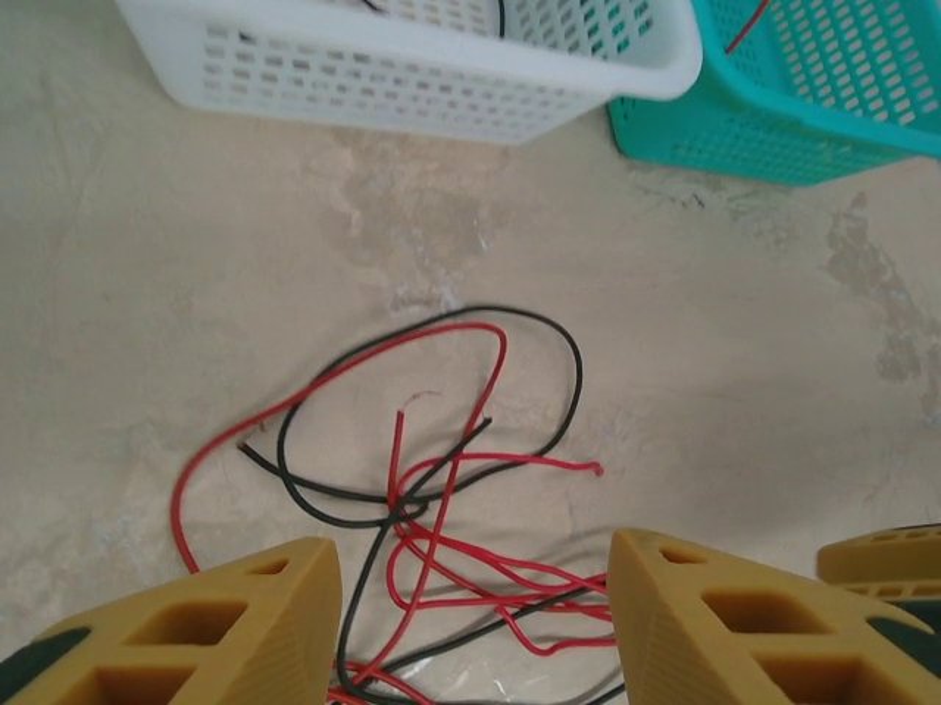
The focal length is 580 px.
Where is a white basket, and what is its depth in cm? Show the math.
Pixel: (449, 91)
Opposite edges: (155, 71), (699, 71)
Apparent size = 699 − 155 = 544 px
Physical size ≈ 23.6 cm
Depth = focal length × physical size ÷ apparent size = 580 × 23.6 ÷ 544 = 25.2 cm
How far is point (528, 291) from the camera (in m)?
0.317
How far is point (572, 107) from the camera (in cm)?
28.2
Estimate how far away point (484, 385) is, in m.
0.289
